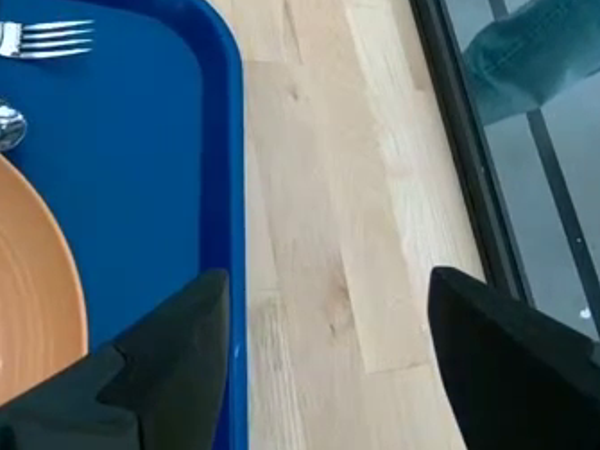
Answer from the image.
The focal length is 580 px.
Nearer to camera: the spot at (106, 242), or the spot at (436, 103)?
The spot at (106, 242)
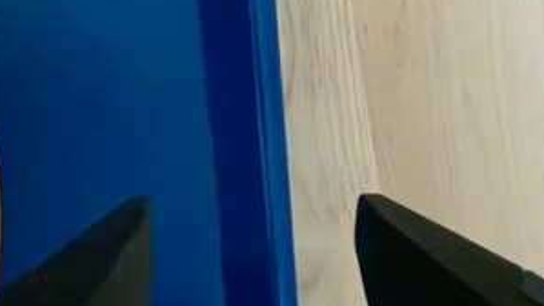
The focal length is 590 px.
Nearer to camera: the spot at (250, 35), or the spot at (362, 37)?
The spot at (250, 35)
